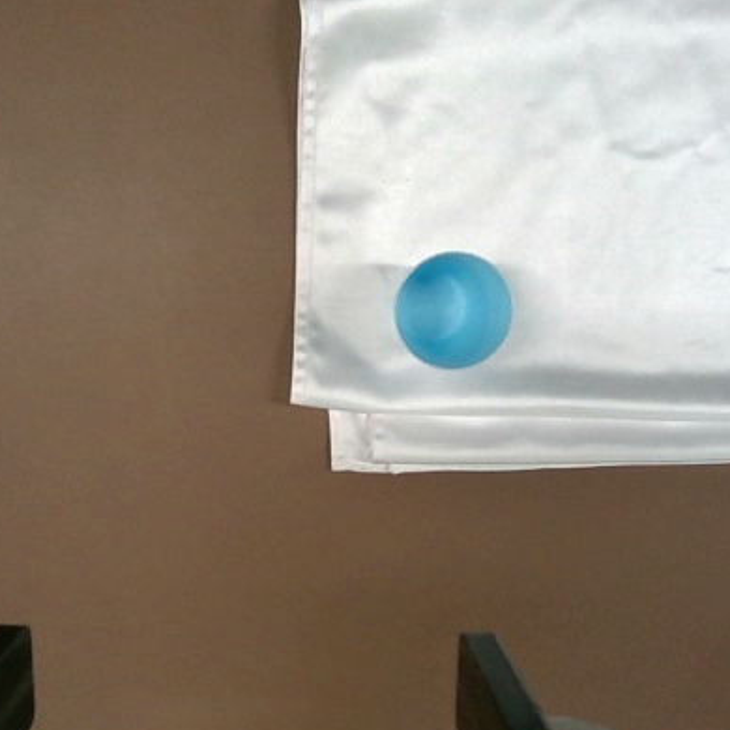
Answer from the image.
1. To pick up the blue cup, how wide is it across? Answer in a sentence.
For the blue cup, the width is 2.8 in.
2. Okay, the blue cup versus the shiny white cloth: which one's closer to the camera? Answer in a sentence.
For the blue cup versus the shiny white cloth, closer to the camera is the blue cup.
